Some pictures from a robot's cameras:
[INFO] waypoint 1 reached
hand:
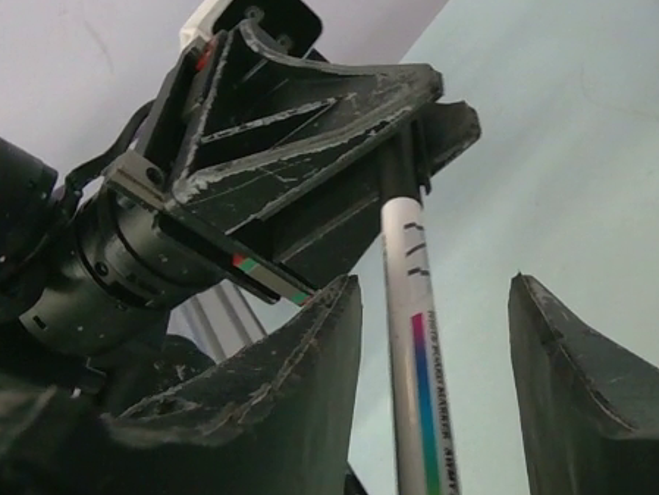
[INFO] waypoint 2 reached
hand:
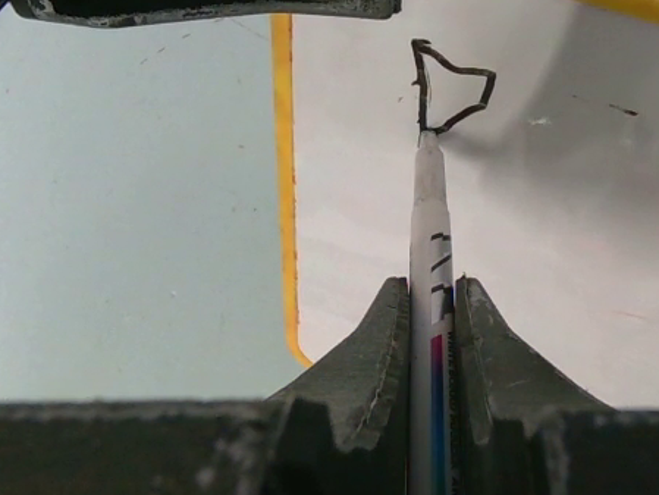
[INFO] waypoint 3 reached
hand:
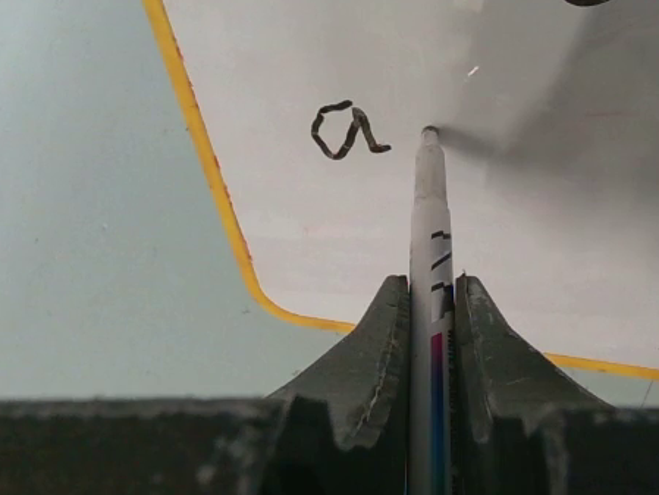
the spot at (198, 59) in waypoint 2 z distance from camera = 347 mm
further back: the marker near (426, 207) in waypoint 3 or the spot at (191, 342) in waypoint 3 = the spot at (191, 342) in waypoint 3
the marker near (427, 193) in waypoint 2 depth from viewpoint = 160 mm
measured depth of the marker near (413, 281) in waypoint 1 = 136 mm
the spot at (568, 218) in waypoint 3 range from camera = 180 mm
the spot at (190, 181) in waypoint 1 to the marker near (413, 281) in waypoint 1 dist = 84 mm
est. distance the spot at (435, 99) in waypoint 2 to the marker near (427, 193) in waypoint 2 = 32 mm
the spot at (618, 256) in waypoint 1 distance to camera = 353 mm
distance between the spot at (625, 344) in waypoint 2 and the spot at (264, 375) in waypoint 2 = 182 mm
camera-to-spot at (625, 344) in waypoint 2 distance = 220 mm
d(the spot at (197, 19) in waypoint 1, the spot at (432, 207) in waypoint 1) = 263 mm
